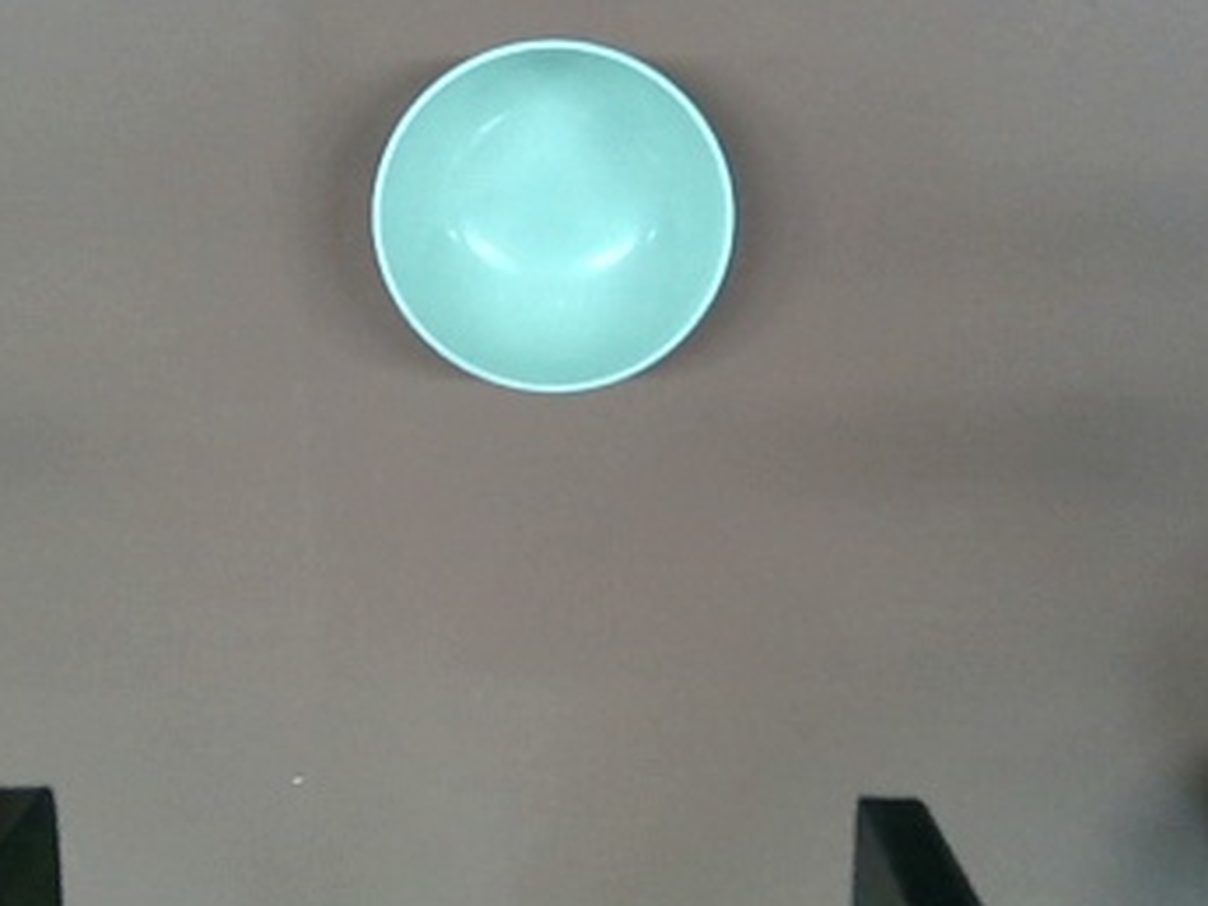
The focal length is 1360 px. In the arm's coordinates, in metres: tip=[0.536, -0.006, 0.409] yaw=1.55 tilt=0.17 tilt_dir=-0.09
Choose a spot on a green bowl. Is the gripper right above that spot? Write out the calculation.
Green bowl: pixel (554, 204)
Going straight down, the gripper lands at: (533, 198)
Error right in the image ≈ 0.008 m
Error up in the image ≈ -0.003 m
Image right, in the arm's axes = (cos(yaw), sin(yaw)) = (cos(1.55), sin(1.55)) = (0.021, 1.000)
Image up, in the arm's axes = (-sin(yaw), cos(yaw)) = (-1.000, 0.021)
Move = error right * image right + error up * image up = 0.008 * (0.021, 1.000) + (-0.003) * (-1.000, 0.021) = (0.003, 0.008) m
New position = tip + move = (0.536, -0.006) + (0.003, 0.008) = (0.539, 0.002) m
Length of the move = sqrt(0.003^2 + 0.008^2) = 0.009 m
Lined up (within 0.02 m)? 0.009 < 0.02, so yes
